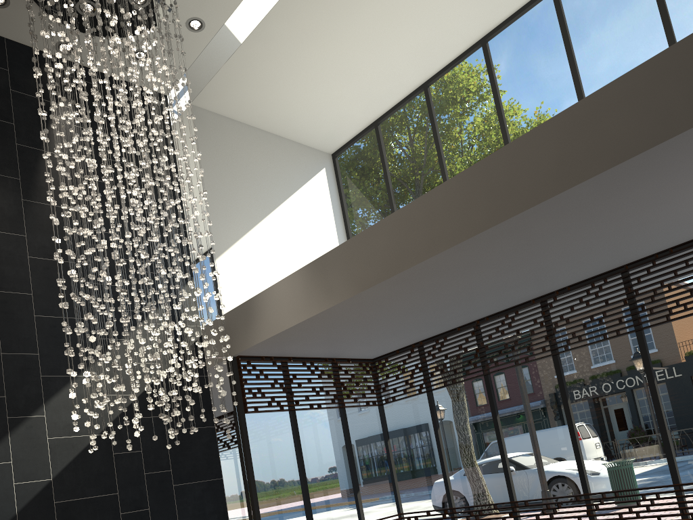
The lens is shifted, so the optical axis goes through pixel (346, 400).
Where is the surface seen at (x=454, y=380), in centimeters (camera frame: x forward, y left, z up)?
(713, -132, 24)

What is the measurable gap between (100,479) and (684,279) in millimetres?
5590

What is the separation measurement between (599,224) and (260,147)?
15.8ft

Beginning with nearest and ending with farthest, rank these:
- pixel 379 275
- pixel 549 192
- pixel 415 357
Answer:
pixel 549 192, pixel 379 275, pixel 415 357

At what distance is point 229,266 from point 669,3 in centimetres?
503

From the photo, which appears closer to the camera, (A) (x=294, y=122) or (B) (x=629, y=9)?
(B) (x=629, y=9)

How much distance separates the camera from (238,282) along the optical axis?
6880 millimetres

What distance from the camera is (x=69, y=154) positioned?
5.78 metres

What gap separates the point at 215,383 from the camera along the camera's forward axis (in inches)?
250

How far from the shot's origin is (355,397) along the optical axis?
301 inches

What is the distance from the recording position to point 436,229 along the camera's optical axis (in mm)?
4460

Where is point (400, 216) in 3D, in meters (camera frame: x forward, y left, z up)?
(4.71, -0.44, 1.48)

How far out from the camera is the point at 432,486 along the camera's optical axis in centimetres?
747

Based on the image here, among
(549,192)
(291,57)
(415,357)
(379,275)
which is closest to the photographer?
(549,192)

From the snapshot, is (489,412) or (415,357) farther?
(415,357)

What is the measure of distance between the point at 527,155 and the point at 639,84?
2.42 ft

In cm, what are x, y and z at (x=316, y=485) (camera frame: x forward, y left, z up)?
(702, 36, -102)

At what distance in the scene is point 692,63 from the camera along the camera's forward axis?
3200 millimetres

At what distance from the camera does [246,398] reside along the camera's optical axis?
6460 millimetres

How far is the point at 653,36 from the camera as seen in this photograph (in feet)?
17.9

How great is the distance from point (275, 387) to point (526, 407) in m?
2.85

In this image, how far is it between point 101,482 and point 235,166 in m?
4.21

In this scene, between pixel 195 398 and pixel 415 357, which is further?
pixel 415 357
